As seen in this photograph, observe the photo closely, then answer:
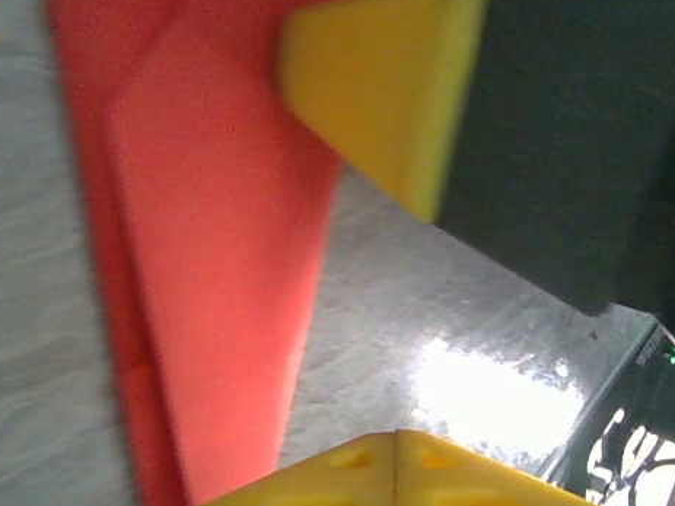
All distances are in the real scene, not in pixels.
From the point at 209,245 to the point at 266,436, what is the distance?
50mm

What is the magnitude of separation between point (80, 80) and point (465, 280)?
12.2 centimetres

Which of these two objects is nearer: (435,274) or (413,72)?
(413,72)

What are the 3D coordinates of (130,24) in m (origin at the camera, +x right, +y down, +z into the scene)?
(-0.030, -0.034, 0.086)

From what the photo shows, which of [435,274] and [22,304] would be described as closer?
[22,304]

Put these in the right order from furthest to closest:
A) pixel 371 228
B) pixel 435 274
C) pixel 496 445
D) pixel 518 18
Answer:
pixel 496 445 > pixel 435 274 > pixel 371 228 > pixel 518 18

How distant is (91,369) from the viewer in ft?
0.320

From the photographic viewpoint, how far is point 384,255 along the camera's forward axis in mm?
143

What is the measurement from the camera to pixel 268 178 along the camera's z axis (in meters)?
0.110

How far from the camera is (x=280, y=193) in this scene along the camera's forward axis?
0.372ft

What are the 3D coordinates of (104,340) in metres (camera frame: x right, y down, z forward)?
(-0.038, 0.014, 0.098)

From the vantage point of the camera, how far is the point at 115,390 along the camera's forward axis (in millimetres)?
102

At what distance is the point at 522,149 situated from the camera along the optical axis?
0.263 feet

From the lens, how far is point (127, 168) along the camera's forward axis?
0.299 ft

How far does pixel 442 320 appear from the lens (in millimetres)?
170

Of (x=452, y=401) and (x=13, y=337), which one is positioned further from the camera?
(x=452, y=401)

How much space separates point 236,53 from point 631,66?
0.205ft

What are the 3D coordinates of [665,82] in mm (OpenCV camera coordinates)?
(44, -23, 73)

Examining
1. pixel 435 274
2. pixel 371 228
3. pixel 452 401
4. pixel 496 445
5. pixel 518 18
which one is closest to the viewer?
pixel 518 18

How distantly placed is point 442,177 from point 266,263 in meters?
0.045

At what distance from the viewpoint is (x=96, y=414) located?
0.101m
